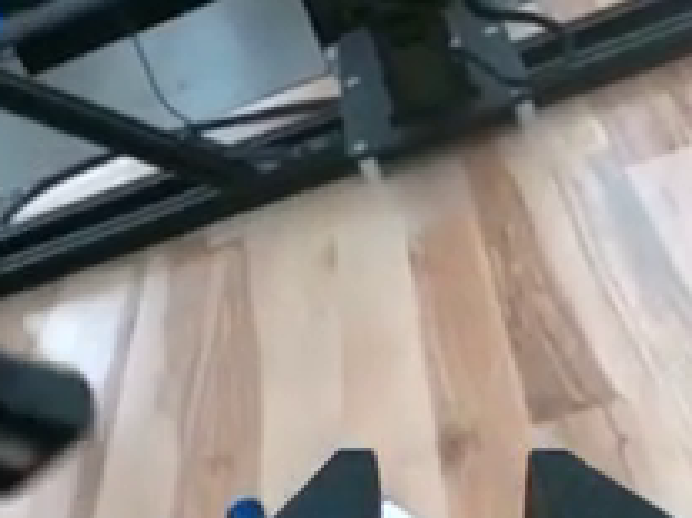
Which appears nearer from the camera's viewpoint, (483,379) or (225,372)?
(483,379)

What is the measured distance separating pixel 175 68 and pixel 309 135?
0.346 meters

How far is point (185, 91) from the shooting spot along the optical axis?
3.376 feet

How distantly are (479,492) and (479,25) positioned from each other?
39.2cm

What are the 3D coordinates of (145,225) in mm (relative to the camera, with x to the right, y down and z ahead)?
(-139, -23, 753)

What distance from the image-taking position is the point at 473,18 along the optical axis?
0.752 m

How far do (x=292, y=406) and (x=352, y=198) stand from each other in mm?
194

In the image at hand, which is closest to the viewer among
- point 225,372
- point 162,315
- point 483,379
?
point 483,379

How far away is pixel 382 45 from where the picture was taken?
28.03 inches

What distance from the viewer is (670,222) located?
22.09 inches

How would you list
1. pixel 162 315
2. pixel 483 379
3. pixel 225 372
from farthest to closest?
pixel 162 315, pixel 225 372, pixel 483 379

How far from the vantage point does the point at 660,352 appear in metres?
0.483

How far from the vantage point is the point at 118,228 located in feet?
2.486

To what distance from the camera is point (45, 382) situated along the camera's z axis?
30.5 centimetres

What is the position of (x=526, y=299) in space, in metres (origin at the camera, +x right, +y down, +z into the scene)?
(0.092, 0.021, 0.551)

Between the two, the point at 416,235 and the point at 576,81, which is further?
the point at 576,81

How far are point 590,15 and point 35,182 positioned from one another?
455 millimetres

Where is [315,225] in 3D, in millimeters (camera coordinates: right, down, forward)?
(-19, -21, 694)

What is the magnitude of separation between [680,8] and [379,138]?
0.220 m

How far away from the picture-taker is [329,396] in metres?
0.545

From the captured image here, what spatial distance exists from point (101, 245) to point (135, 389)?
0.573 feet

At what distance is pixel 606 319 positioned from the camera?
0.516 metres
